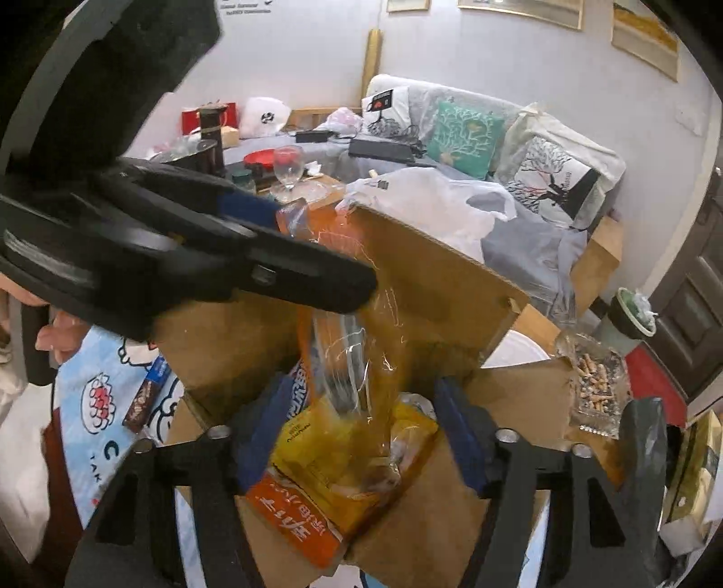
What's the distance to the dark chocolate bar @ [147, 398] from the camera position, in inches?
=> About 8.8 inches from the camera.
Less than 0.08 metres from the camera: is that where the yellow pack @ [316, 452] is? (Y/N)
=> N
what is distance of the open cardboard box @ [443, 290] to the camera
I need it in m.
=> I'd estimate 0.173 metres.
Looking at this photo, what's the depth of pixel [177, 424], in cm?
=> Approximately 13.9 centimetres.
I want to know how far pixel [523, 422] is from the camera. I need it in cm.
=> 11.9 centimetres, roughly.
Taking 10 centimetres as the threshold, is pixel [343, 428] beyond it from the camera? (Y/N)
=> Y
